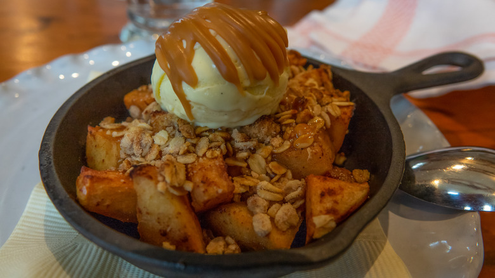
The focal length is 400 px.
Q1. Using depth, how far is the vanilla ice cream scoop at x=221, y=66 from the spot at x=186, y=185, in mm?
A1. around 49 millimeters

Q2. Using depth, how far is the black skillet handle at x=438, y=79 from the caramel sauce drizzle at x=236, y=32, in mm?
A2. around 135 millimeters

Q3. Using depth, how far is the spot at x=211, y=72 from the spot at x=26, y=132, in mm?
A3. around 139 millimeters

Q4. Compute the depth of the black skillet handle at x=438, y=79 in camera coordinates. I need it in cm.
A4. around 23.1 centimeters

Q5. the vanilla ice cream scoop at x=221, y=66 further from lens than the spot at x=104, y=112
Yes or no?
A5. no

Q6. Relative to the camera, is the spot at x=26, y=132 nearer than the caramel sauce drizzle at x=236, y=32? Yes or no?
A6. no

